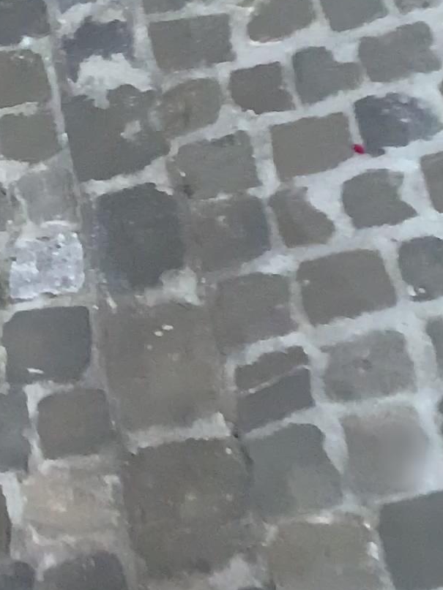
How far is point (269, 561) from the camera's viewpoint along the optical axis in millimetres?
1177

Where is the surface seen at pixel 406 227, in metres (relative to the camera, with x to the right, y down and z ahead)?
(0.21, -0.08, 1.35)

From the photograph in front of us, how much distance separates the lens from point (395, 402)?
4.08ft

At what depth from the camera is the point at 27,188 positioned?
56.5 inches

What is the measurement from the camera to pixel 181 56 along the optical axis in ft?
4.99

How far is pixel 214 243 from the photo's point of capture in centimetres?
137

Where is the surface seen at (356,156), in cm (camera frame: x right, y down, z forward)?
(16, -17, 141)

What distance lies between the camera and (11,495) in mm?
1228

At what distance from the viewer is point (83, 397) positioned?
129 centimetres

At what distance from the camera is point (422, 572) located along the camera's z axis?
1.15m

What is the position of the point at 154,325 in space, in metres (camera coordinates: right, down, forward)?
(-0.08, 0.04, 1.33)

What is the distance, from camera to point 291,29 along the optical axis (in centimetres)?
151
